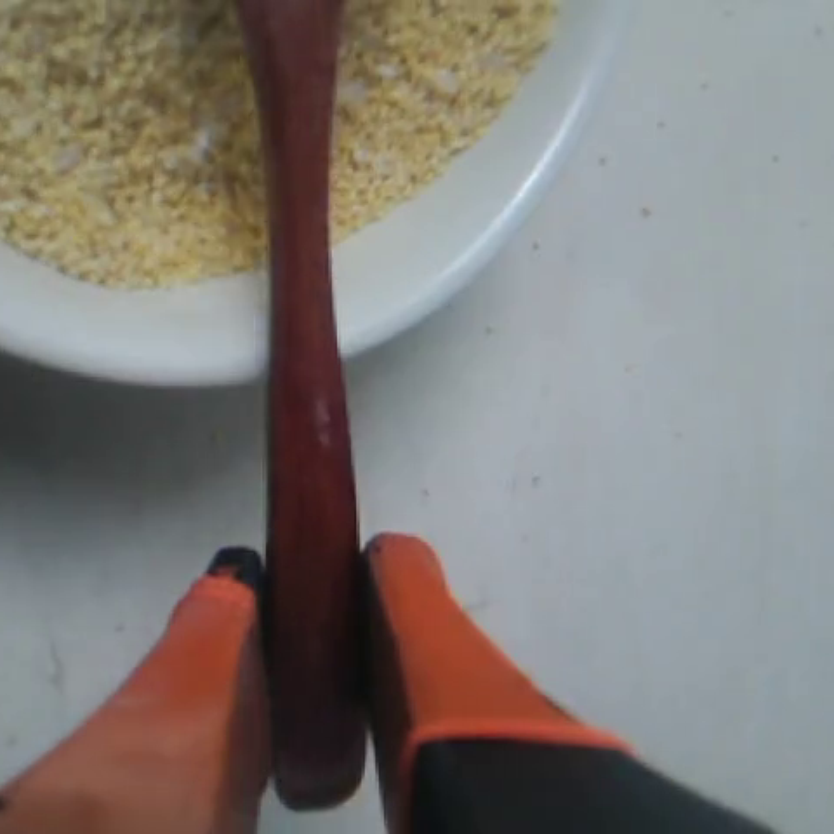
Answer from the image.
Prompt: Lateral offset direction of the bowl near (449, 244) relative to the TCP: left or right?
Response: right

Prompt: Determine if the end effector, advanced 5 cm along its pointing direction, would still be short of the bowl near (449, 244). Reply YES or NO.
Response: NO

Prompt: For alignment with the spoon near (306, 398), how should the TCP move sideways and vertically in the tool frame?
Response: 0.2 cm to the left, then 3.5 cm up

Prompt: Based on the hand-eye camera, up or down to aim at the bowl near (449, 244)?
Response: up

